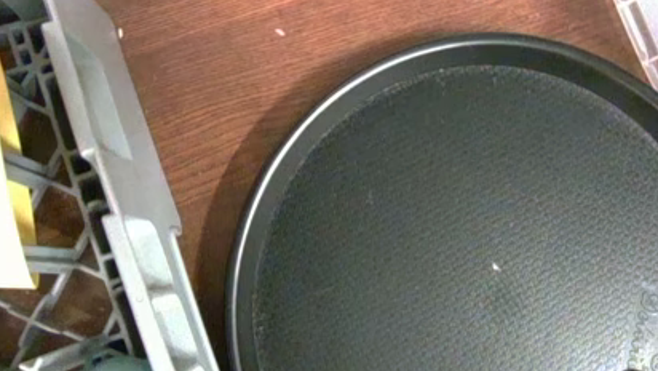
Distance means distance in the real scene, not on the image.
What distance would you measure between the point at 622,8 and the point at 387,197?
0.756 ft

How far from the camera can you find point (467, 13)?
1.235 feet

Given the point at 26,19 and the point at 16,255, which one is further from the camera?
the point at 26,19

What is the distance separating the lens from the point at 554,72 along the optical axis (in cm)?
36.2

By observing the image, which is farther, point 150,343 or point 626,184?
point 626,184

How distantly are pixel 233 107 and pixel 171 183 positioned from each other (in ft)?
0.210

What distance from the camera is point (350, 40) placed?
36.7 cm

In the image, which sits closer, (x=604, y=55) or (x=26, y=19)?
(x=26, y=19)

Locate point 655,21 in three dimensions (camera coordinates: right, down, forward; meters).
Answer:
(0.233, -0.117, 0.360)

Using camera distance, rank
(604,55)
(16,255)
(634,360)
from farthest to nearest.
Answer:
(604,55), (634,360), (16,255)

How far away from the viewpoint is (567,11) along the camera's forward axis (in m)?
0.382

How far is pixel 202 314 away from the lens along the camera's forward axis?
0.325 m

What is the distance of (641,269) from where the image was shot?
343 mm

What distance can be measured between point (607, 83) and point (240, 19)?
25.9cm

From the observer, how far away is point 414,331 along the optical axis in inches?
13.03

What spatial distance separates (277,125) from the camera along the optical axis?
13.90 inches

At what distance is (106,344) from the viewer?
1.010 feet

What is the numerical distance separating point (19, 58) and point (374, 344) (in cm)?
28.5

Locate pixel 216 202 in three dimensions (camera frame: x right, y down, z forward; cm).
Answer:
(-7.2, 1.1, 34.1)

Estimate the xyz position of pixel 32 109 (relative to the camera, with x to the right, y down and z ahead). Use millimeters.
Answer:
(-184, -47, 339)

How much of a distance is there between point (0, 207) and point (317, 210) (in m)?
0.176

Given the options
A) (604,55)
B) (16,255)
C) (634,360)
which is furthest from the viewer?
(604,55)

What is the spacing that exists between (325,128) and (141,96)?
12.2 centimetres
